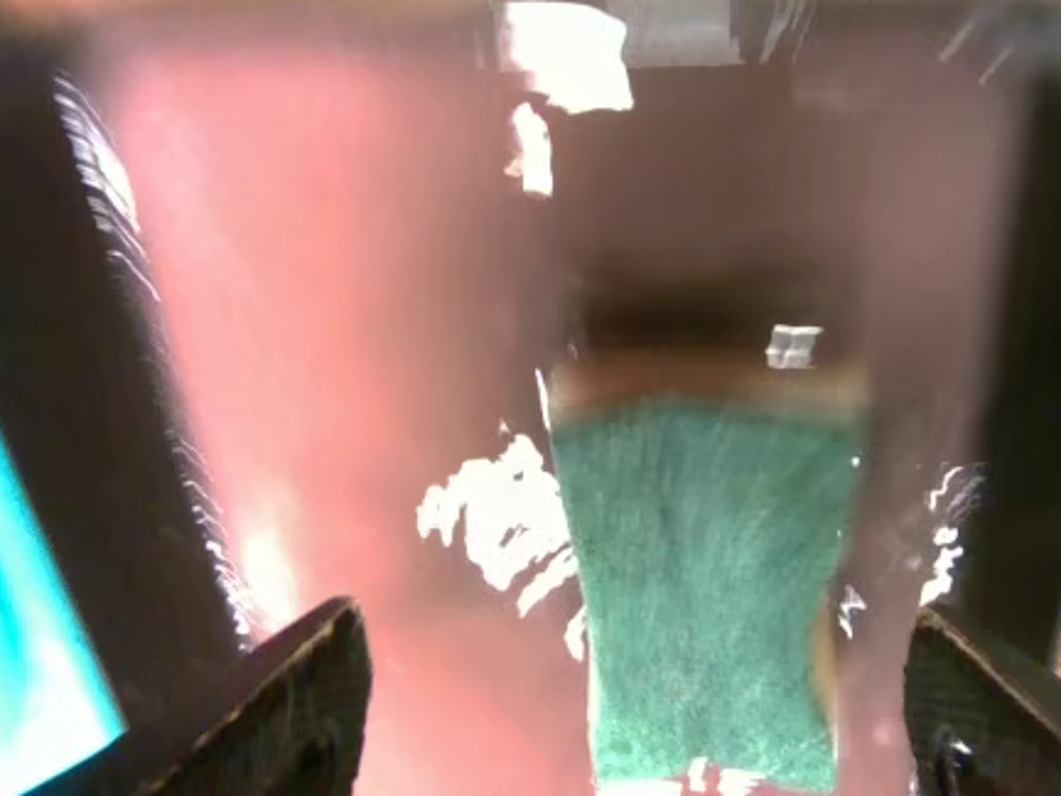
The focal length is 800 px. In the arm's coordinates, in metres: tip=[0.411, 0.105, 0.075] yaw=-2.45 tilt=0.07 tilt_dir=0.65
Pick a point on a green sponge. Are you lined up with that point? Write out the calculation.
Green sponge: at (703, 485)
Spot straight below the gripper: (660, 363)
Gap right in the image ≈ 0.009 m
Gap up in the image ≈ -0.015 m
Image right, in the arm's axes = (cos(yaw), sin(yaw)) = (cos(-2.45), sin(-2.45)) = (-0.770, -0.638)
Image up, in the arm's axes = (-sin(yaw), cos(yaw)) = (0.638, -0.770)
Move = gap right × image right + gap up × image up = 0.009 × (-0.770, -0.638) + (-0.015) × (0.638, -0.770) = (-0.017, 0.006) m
Goal = tip + move = (0.411, 0.105) + (-0.017, 0.006) = (0.394, 0.111) m
Length of the move = √((-0.017)² + 0.006²) = 0.018 m
Lined up (within 0.02 m)? 0.018 < 0.02, so yes
